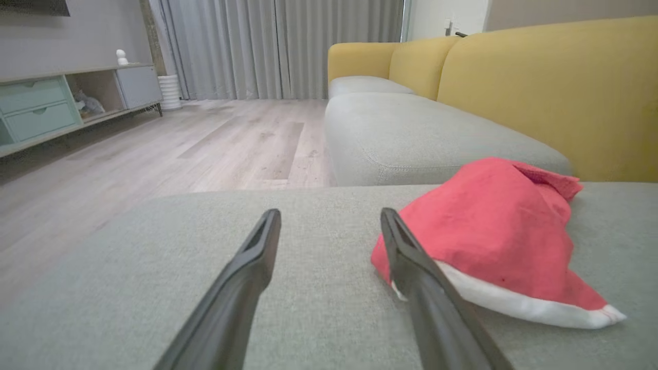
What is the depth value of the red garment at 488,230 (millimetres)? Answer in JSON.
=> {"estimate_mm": 188}
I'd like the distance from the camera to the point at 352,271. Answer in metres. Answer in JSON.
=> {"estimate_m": 0.226}
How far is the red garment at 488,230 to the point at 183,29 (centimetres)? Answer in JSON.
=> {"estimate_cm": 389.6}
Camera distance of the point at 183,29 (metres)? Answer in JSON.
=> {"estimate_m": 2.937}
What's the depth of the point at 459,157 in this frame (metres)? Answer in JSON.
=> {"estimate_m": 0.594}
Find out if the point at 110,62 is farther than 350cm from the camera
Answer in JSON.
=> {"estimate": false}
